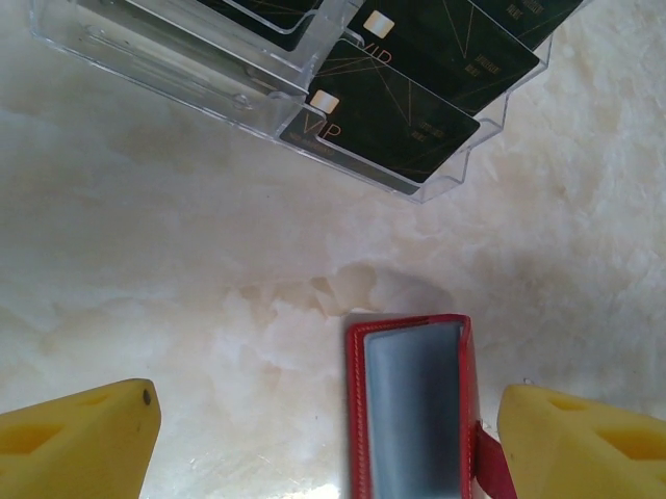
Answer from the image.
If the wallet is towed to the right on screen, is it being pulled toward the black card near (531, 20)?
(A) yes (B) no
=> A
With respect to the wallet, does a leftward slide of the gripper in the camera image move it toward it or away from it?
(A) toward it (B) away from it
=> B
A lid slides in horizontally and hides the black card near (531, 20) only after hiding the sleeved VIP card near (385, 119). From which side of the image does it enter: left or right?
(A) right (B) left
=> B
